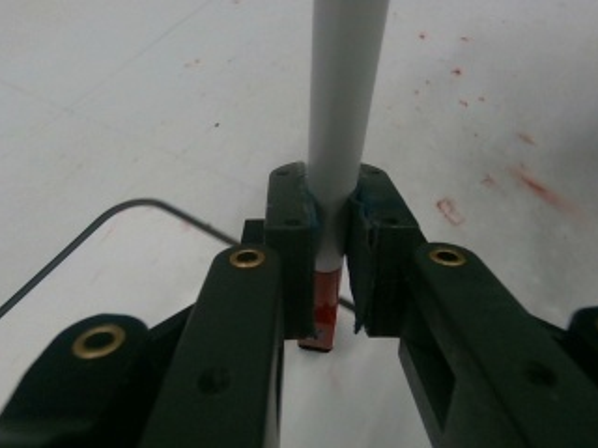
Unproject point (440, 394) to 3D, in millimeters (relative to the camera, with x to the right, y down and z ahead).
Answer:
(25, 30, 70)

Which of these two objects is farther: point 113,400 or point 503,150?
point 503,150

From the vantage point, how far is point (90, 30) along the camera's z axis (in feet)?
0.826

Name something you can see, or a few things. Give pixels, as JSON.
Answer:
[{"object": "white marker", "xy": [344, 103]}]

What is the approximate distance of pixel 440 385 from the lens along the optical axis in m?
0.071

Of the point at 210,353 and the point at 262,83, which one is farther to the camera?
the point at 262,83

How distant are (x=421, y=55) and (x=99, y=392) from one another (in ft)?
0.803

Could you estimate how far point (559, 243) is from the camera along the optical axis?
0.164 m

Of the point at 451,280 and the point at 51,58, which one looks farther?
the point at 51,58

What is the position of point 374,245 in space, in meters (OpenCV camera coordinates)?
(0.015, 0.004, 0.079)

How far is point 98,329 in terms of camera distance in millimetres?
61

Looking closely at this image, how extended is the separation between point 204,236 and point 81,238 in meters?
0.049

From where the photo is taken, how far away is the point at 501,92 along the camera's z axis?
0.720ft

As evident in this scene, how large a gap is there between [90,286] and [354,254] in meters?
0.106

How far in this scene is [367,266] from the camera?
0.082m

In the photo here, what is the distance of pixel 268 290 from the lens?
0.217 ft

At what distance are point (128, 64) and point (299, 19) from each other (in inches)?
4.35

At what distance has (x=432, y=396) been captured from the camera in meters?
0.071
